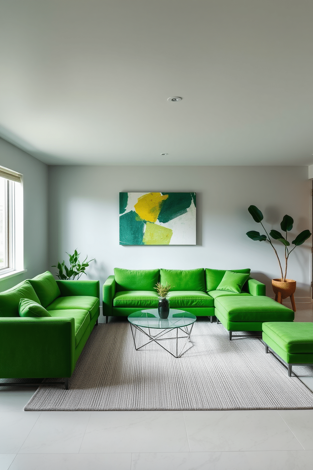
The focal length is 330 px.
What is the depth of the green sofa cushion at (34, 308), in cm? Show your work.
Edge pixels: (19, 314), (50, 314)
Physical span ≈ 29.1 cm
Span in the image = 50 - 19 = 31 px
Distance from the camera = focal length * physical span / span in the image = 330 * 29.1 / 31 = 309.8 cm
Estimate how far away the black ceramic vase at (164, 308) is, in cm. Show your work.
Edge pixels: (163, 298), (163, 318)
Physical span ≈ 25.0 cm
Span in the image = 318 - 298 = 20 px
Distance from the camera = focal length * physical span / span in the image = 330 * 25.0 / 20 = 412.5 cm
